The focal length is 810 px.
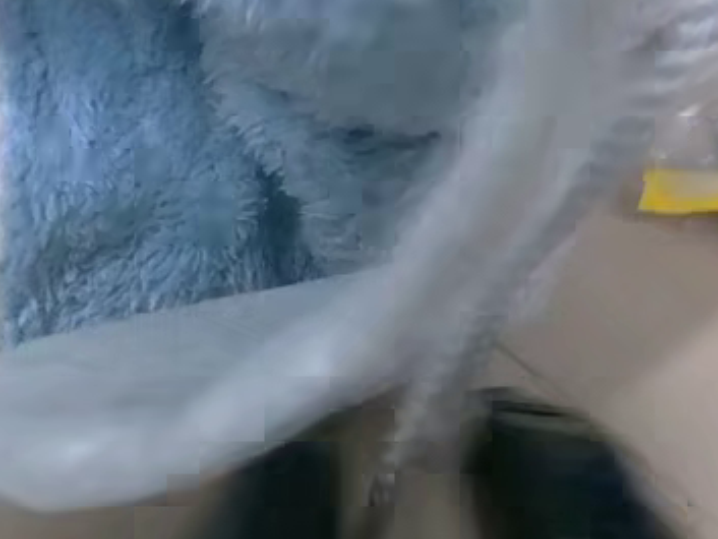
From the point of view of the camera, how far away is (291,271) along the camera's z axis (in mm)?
106

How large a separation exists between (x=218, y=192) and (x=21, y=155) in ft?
0.079

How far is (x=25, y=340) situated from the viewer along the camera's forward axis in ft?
0.324

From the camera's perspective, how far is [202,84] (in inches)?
3.93

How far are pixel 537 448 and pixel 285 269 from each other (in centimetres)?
4.5

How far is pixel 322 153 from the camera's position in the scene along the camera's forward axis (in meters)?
0.098

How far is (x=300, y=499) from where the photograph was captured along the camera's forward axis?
0.067 m

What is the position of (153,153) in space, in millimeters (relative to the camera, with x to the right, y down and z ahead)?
(-26, -14, 101)

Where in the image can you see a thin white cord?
[462, 365]

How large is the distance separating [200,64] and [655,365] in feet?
0.387

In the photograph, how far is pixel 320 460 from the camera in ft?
0.224

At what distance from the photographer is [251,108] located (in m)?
0.098

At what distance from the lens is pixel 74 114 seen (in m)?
0.096

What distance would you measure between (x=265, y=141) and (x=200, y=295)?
0.022 metres

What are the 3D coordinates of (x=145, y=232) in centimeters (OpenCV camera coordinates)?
(-2.7, -0.5, 10.3)
